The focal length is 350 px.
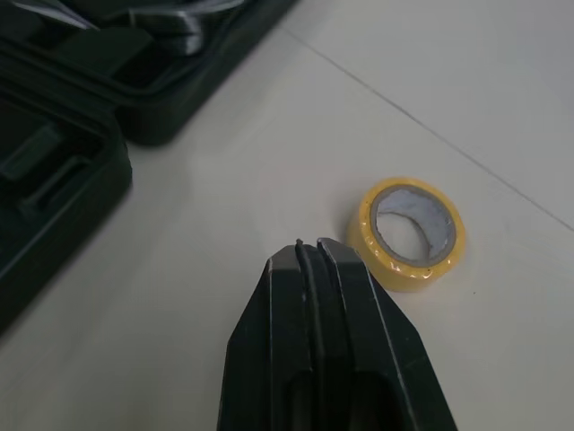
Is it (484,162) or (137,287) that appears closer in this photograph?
(137,287)

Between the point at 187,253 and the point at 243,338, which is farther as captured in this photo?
the point at 187,253

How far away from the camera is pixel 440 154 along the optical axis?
0.197m

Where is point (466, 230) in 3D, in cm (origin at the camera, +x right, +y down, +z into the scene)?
(8.8, 0.6, 17.1)

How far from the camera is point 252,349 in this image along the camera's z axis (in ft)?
0.198

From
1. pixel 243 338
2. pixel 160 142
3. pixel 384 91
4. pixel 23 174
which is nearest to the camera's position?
pixel 243 338

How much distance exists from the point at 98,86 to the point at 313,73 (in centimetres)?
12.3

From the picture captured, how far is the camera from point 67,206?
0.120 m

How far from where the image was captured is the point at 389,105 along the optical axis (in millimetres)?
210

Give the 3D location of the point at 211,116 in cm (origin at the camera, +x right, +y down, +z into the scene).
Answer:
(-4.0, -5.4, 18.7)

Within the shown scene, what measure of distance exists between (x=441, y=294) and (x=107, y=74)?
173 millimetres

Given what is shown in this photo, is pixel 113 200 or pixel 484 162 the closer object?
pixel 113 200

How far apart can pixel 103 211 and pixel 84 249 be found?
19mm

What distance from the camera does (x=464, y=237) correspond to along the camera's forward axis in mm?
152

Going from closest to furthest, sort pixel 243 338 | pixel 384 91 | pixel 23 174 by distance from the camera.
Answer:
pixel 243 338, pixel 23 174, pixel 384 91

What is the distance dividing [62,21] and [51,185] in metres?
0.090

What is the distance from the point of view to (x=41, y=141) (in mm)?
138

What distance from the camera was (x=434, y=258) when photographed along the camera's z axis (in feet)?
0.484

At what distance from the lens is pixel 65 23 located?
0.545 ft

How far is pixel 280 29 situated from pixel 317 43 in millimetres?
28

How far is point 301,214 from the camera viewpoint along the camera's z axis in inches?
6.43

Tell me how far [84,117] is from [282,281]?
116mm

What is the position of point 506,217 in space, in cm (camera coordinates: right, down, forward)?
(11.3, 0.0, 17.9)
